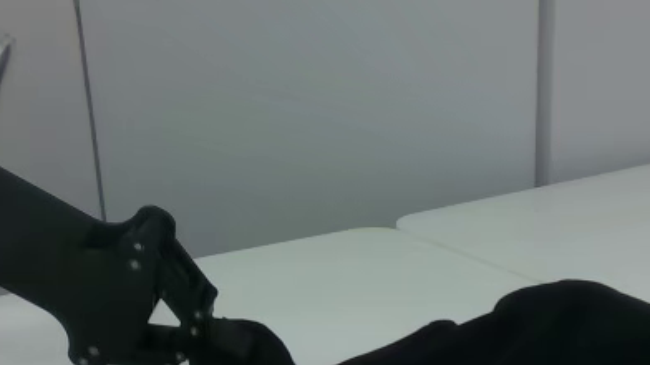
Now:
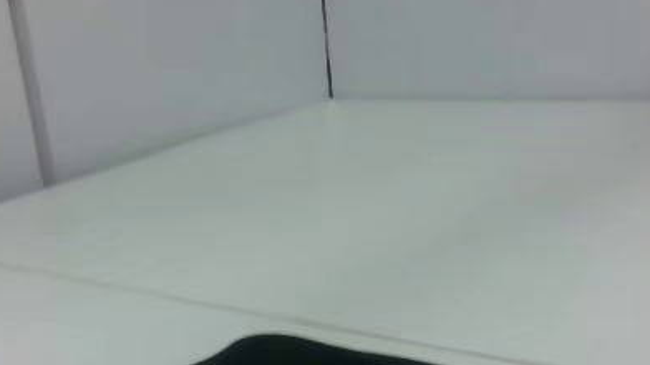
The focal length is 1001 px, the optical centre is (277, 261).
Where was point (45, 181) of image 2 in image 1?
[538, 180]
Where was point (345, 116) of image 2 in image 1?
out of view
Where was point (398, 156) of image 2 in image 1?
out of view
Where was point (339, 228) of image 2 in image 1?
out of view
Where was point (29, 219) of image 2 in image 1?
[525, 222]
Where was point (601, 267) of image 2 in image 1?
out of view
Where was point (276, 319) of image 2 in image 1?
out of view
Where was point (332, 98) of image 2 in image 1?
out of view
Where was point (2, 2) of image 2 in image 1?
out of view
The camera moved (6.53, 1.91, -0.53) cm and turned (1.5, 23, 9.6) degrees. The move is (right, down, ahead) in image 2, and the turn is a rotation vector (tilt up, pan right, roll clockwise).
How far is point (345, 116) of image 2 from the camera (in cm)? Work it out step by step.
Match in image 1: out of view, so can't triangulate
Estimated depth ≈ 108.7 cm
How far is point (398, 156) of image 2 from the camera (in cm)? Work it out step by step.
Match in image 1: out of view, so can't triangulate
Estimated depth ≈ 88.0 cm
